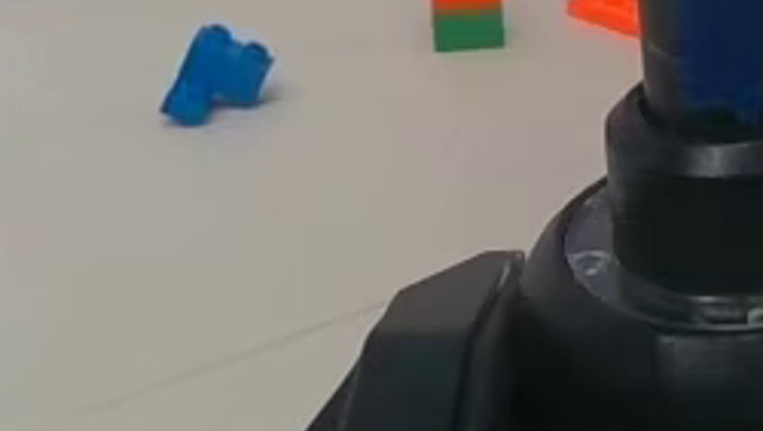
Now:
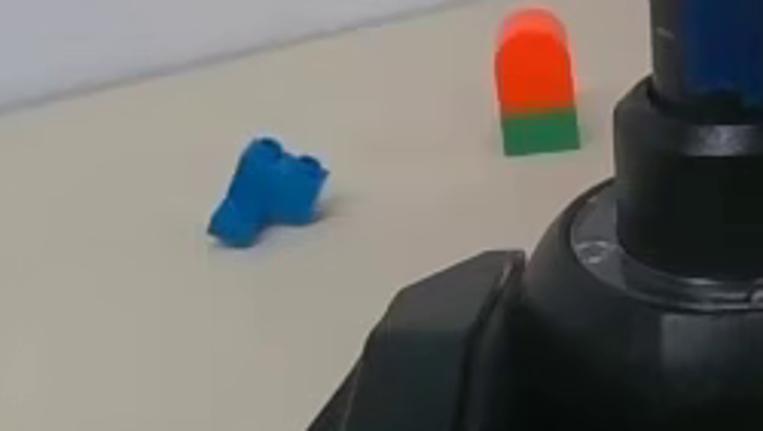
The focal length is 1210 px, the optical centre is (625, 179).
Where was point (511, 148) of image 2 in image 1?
[441, 45]
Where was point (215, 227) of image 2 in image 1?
[168, 107]
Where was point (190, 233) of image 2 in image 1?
[143, 113]
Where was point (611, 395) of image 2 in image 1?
on the gripper
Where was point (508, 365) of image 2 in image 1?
on the gripper
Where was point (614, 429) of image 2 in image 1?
on the gripper
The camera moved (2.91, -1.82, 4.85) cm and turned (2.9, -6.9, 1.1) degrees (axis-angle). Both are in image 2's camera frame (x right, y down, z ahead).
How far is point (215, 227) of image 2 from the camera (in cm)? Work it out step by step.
In image 1: (168, 107)
Lens distortion: small
With the camera's turn undone = (168, 107) rotated by (-2.9, 6.9, -1.1) degrees = (328, 177)
Parallax in x = 328 - 215 = 113 px
Pixels from centre = 328 - 625 = -297 px
Depth = (focal length * move right - pixels from centre * move ahead) / parallax = (1210 * 2.91 - (-297) * 4.85) / 113 = (3521.1 - (-1440.45)) / 113 = 4961.55 / 113 = 43.9 cm
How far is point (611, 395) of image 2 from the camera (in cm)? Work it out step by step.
In image 1: it moves with the camera, so can't triangulate
Depth by eye: about 7.8 cm
